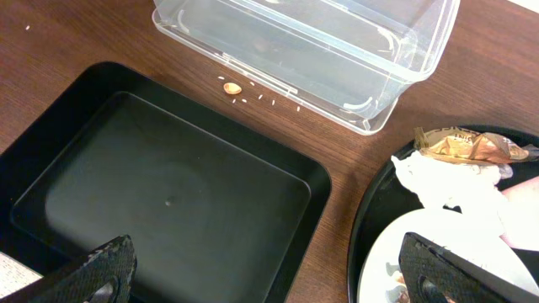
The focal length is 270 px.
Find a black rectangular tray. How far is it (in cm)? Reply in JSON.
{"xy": [131, 163], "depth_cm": 28.1}
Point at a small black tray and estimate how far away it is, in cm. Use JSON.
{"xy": [388, 201], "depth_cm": 29.1}
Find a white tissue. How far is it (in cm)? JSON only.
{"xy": [448, 184], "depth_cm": 27.4}
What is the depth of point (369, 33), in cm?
38.1
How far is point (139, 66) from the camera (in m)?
0.327
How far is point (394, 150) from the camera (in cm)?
32.0
